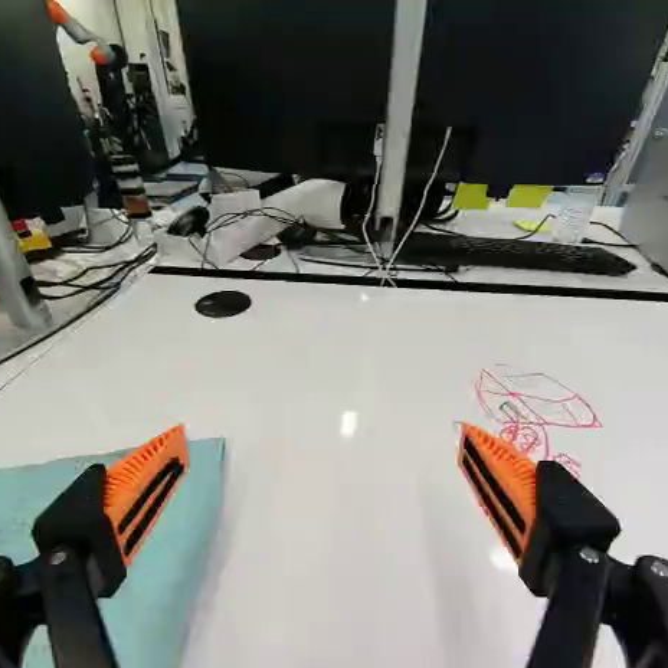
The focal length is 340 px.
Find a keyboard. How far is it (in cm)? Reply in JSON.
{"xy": [428, 248], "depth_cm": 65.7}
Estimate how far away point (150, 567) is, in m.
0.233
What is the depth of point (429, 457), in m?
0.320
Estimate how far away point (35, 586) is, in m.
0.103
